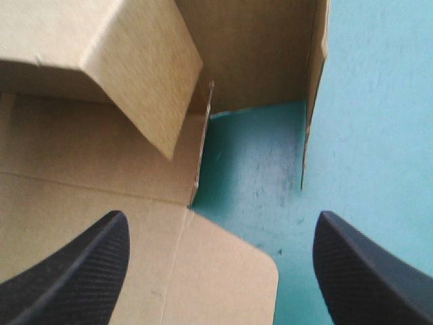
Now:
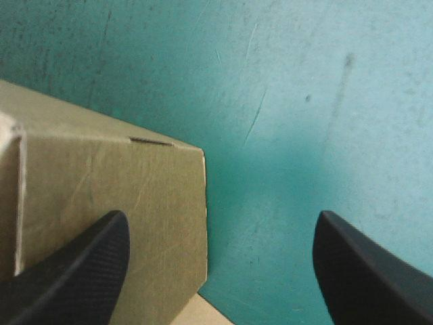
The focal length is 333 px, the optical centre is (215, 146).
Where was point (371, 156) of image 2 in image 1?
[329, 103]
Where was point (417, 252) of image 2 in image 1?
[376, 158]
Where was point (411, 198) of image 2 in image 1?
[361, 124]
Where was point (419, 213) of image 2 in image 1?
[369, 132]
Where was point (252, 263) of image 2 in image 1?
[258, 190]
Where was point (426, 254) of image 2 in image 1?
[382, 158]
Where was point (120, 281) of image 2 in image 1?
on the gripper
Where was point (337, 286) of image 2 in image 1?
on the gripper
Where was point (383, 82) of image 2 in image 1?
[326, 61]
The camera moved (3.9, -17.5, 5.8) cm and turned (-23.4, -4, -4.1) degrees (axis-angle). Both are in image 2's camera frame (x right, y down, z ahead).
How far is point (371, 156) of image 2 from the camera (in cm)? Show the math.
Same point in image 1: (329, 103)
Lens distortion: small
With the camera's turn undone = (329, 103) rotated by (23.4, 4, 4.1) degrees = (384, -44)
Parallax in y = -44 - 156 = -200 px
Pixels from centre = -44 - 146 = -190 px
Depth = (focal length * move down - pixels from centre * move ahead) / parallax = (333 * (-17.5) - (-190) * 5.8) / (-200) = (-5827.5 - (-1102)) / (-200) = -4725.5 / (-200) = 23.6 cm
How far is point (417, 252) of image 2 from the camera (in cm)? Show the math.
Same point in image 1: (376, 158)
Lens distortion: small
With the camera's turn undone = (376, 158) rotated by (23.4, 4, 4.1) degrees = (422, 28)
Parallax in y = 28 - 252 = -224 px
Pixels from centre = 28 - 146 = -118 px
Depth = (focal length * move down - pixels from centre * move ahead) / parallax = (333 * (-17.5) - (-118) * 5.8) / (-224) = (-5827.5 - (-684.4)) / (-224) = -5143.1 / (-224) = 23.0 cm
